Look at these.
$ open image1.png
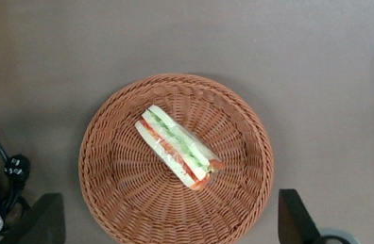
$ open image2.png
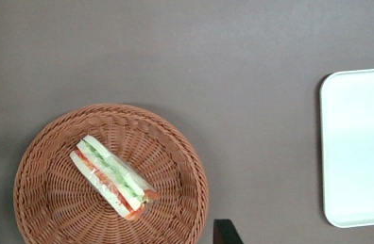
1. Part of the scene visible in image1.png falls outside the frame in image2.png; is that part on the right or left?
Left
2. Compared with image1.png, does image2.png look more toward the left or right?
Right
